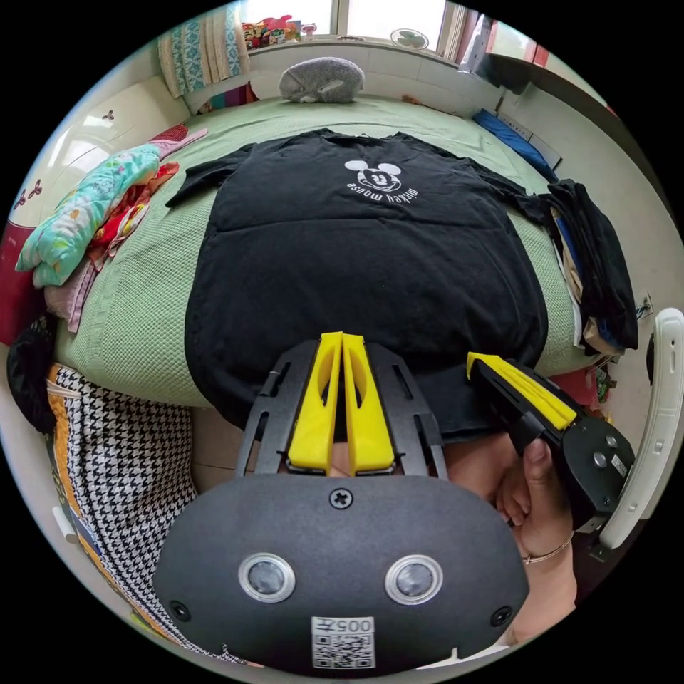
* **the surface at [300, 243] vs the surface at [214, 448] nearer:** The surface at [300, 243]
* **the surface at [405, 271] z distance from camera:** 235 millimeters
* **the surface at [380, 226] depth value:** 255 millimeters
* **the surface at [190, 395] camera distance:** 233 millimeters
